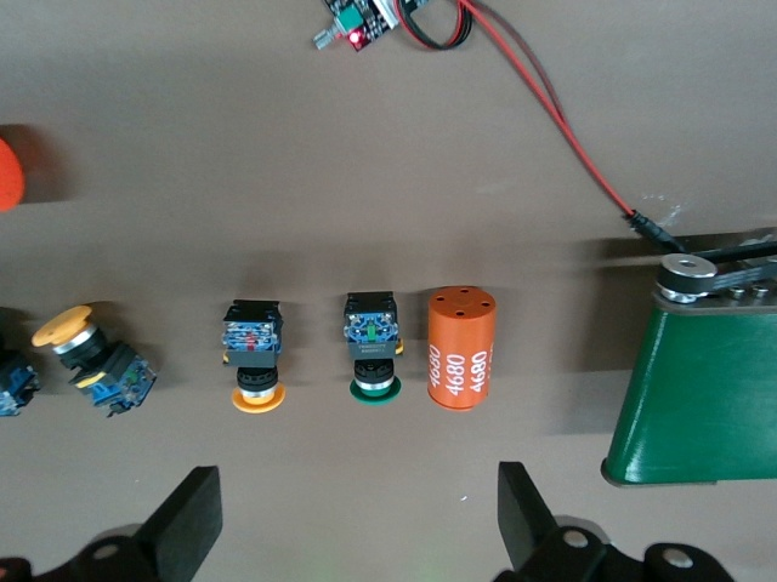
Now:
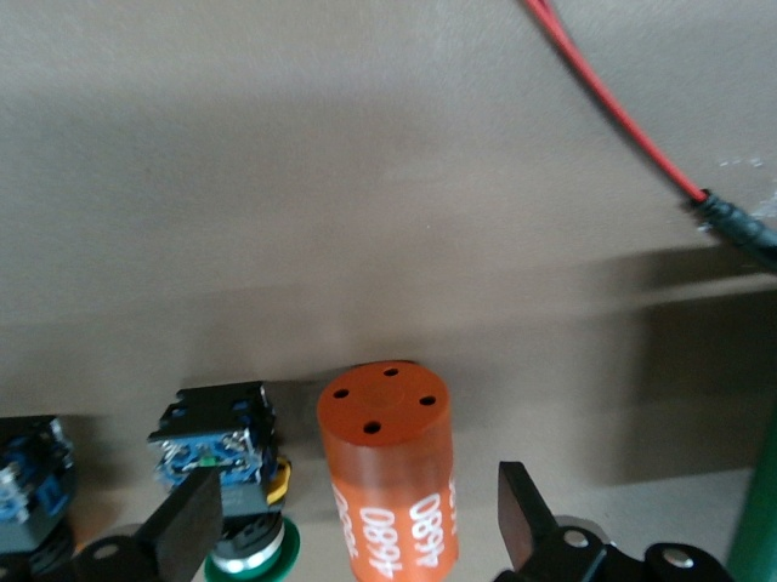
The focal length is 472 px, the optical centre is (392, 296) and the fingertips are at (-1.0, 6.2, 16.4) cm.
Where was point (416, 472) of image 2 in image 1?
[478, 337]
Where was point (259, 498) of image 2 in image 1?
[393, 350]
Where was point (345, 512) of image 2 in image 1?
[437, 358]
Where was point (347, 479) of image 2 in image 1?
[444, 339]
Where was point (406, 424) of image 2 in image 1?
[476, 313]
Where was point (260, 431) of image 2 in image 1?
[395, 315]
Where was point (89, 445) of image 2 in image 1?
[292, 320]
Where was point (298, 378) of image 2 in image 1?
[411, 292]
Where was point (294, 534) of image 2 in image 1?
[397, 380]
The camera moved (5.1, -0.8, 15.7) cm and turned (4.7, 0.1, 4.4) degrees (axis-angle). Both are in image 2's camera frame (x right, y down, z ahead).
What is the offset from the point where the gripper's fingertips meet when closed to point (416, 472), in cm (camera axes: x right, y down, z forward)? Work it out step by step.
Same point in image 1: (478, 337)
Lens distortion: small
Without the rotation = (478, 337) rotated by (-4.7, -0.1, -4.4) degrees = (482, 370)
Disparity in y = 370 - 472 = -102 px
Pixels from centre = 370 - 296 = 74 px
Depth = (focal length · move down - pixels from centre · move ahead) / disparity = (472 · (-0.8) - 74 · 15.7) / (-102) = (-377.6 - 1161.8) / (-102) = -1539.4 / (-102) = 15.1 cm
Right of the camera = (x - centre x) · depth / focal length = (416 - 392) · 15.1 / 472 = 0.8 cm
Down from the camera = (y - centre y) · depth / focal length = (472 - 296) · 15.1 / 472 = 5.6 cm
From the fingertips = (right, down, depth) - fingertips = (0.8, 5.6, 15.1) - (-1.0, 6.2, 16.4) = (1.8, -0.6, -1.3) cm
Between the fingers? yes
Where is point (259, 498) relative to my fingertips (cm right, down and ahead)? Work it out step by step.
Same point in image 1: (393, 350)
Lens distortion: small
Without the rotation = (393, 350) rotated by (-4.7, -0.1, -4.4) degrees = (398, 389)
Disparity in x = 398 - 259 = 139 px
Pixels from centre = 398 - 392 = 6 px
Depth = (focal length · move right - pixels from centre · move ahead) / disparity = (472 · 5.1 - 6 · 15.7) / 139 = (2407.2 - 94.2) / 139 = 2313 / 139 = 16.6 cm
Right of the camera = (x - centre x) · depth / focal length = (259 - 392) · 16.6 / 472 = -4.7 cm
Down from the camera = (y - centre y) · depth / focal length = (498 - 296) · 16.6 / 472 = 7.1 cm
From the fingertips = (right, down, depth) - fingertips = (-4.7, 7.1, 16.6) - (-1.0, 6.2, 16.4) = (-3.7, 0.9, 0.2) cm
Between the fingers? maybe
